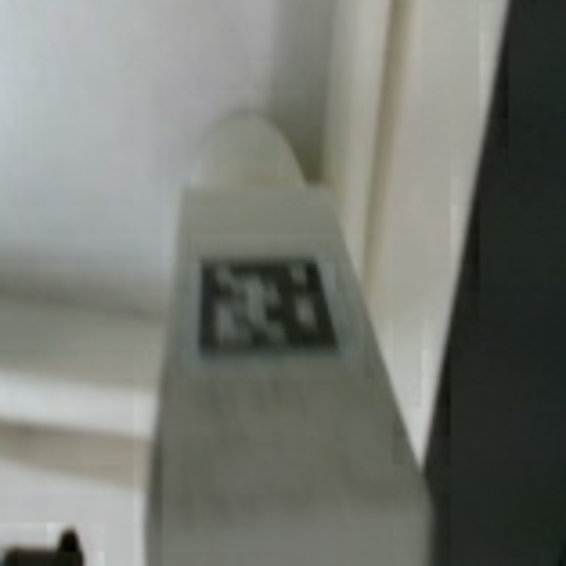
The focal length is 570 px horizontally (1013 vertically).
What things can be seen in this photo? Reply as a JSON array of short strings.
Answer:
["pale block-shaped part", "square black-and-white marker", "rounded whitish end", "white ledges", "dark panel", "small dark object"]
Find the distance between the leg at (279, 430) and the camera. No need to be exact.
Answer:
Around 3 inches.
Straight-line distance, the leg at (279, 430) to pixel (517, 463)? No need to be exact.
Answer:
Straight line: 5 inches.
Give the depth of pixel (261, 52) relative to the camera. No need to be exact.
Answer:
About 6 inches.
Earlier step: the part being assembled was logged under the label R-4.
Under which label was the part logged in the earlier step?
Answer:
Label R-4
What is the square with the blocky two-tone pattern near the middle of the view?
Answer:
It is a printed fiducial marker, the kind a camera can read.
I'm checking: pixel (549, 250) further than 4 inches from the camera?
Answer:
Yes.
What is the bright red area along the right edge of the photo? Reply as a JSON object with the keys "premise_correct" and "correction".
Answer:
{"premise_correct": false, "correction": "The area along the right edge is dark grey or black, not bright red."}
